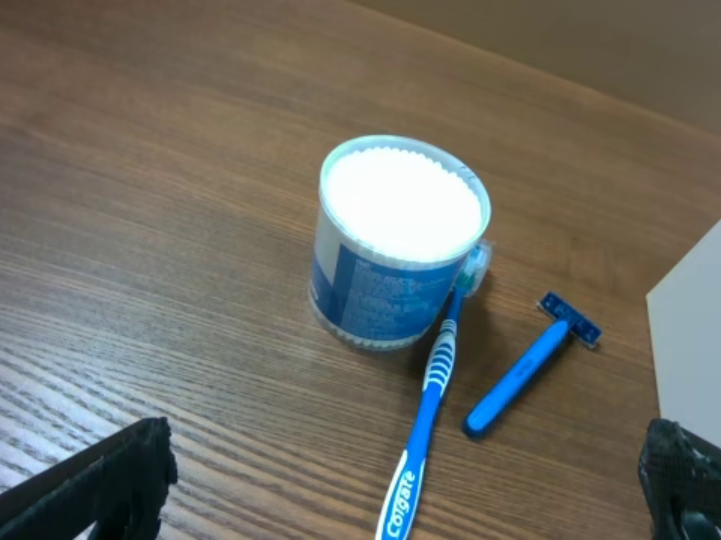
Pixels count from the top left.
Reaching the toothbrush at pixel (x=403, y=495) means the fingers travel 0.2 cm left, 11.0 cm down and 7.7 cm forward.
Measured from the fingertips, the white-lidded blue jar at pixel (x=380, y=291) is 13.2 cm away.
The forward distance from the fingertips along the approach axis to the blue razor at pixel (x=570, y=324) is 18.3 cm.
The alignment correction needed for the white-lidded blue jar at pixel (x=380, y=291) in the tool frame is 1.3 cm left and 3.5 cm down.
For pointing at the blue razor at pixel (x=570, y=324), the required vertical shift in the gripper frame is down.
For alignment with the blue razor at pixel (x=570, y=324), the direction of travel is right.
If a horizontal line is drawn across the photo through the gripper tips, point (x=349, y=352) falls above it.
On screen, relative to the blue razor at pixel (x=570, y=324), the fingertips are lower.
